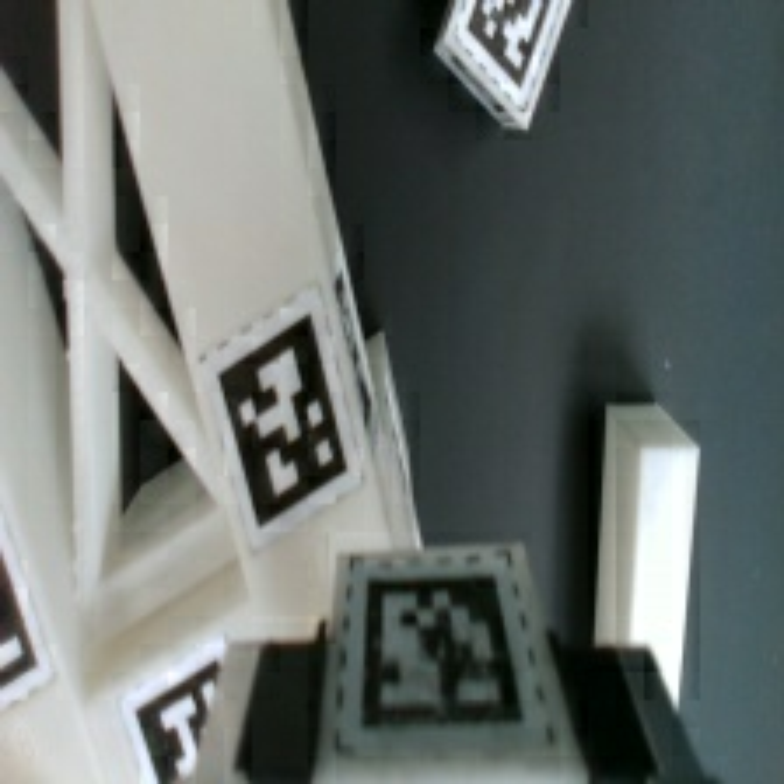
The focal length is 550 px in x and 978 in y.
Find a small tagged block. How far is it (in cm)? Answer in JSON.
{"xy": [502, 50], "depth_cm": 16.9}
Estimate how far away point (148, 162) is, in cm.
10.5
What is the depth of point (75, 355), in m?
0.12
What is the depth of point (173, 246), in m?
0.11
